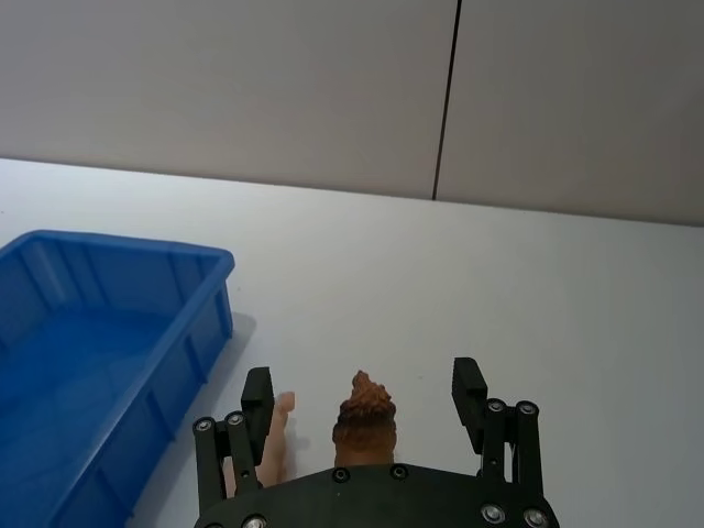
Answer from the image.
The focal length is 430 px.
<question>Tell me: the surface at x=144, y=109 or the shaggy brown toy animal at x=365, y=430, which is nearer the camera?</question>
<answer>the shaggy brown toy animal at x=365, y=430</answer>
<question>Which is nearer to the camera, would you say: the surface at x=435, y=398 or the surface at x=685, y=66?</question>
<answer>The surface at x=435, y=398, it seems.</answer>
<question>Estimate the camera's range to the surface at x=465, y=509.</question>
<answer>It's roughly 0.100 m from the lens.</answer>
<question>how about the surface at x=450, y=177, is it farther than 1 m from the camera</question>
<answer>no</answer>
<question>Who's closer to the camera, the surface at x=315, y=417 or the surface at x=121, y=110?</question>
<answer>The surface at x=315, y=417.</answer>
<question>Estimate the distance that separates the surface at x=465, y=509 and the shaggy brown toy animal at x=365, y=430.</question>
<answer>They're about 0.111 m apart.</answer>
